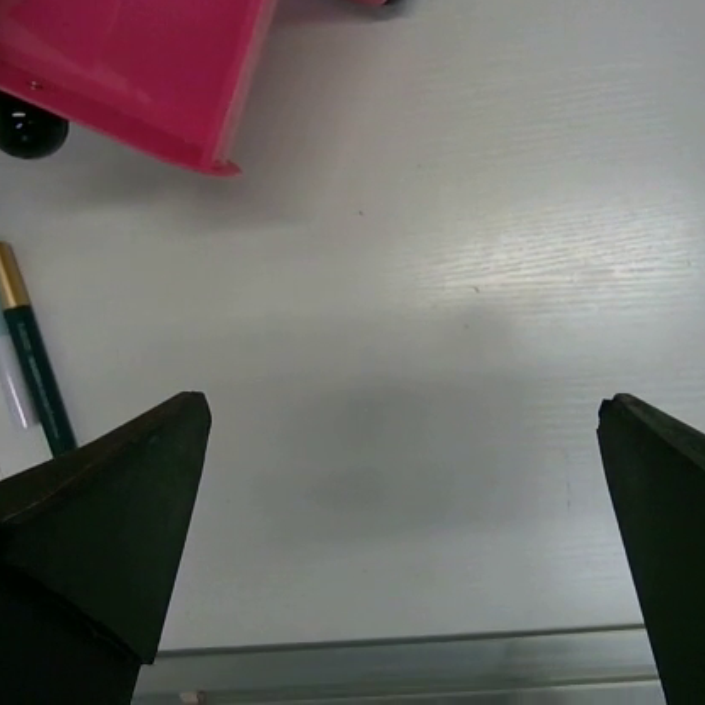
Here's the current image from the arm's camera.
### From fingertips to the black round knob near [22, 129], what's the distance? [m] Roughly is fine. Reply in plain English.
0.22 m from the fingertips.

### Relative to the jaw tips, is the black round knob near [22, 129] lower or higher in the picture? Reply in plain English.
The black round knob near [22, 129] is higher in the picture.

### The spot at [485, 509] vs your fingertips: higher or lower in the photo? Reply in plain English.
In the photo, the spot at [485, 509] appears lower than the fingertips.

